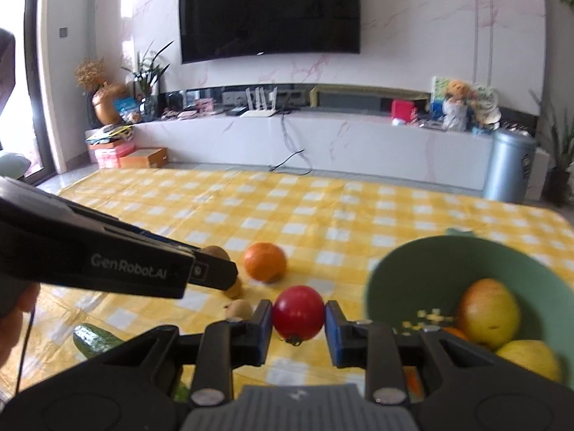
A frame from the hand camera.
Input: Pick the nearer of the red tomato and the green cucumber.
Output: The red tomato
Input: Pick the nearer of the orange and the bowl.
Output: The bowl
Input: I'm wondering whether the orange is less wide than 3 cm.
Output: No
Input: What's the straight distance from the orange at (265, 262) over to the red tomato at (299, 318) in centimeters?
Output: 19.5 cm
